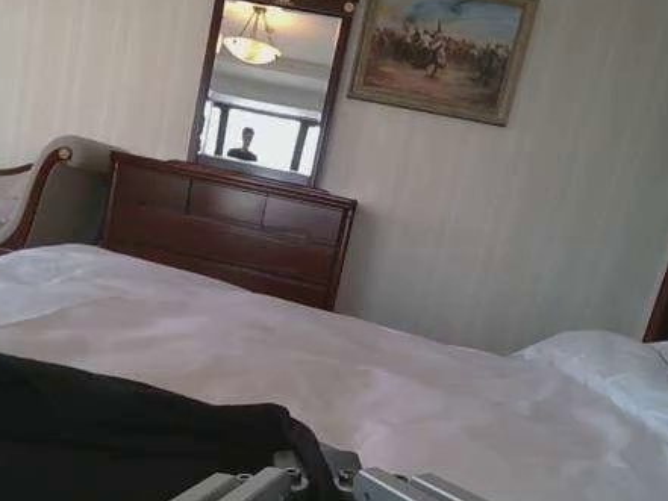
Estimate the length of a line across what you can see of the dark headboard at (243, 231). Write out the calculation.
True span ~ 111.6 cm
Edge pixels: (109, 201), (344, 254)
Span in pixels = sqrt((344 - 109)**2 + (254 - 201)**2) = 241 px
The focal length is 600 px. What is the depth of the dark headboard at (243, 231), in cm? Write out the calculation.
Distance from the camera = focal length * true span / span in pixels = 600 * 111.6 / 241 = 277.8 cm
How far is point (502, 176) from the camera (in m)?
2.938
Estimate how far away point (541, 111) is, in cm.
285.9
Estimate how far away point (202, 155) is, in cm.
309.6
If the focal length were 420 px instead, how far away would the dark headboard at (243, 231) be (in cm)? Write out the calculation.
Distance from the camera = focal length * true span / span in pixels = 420 * 111.6 / 241 = 194.5 cm
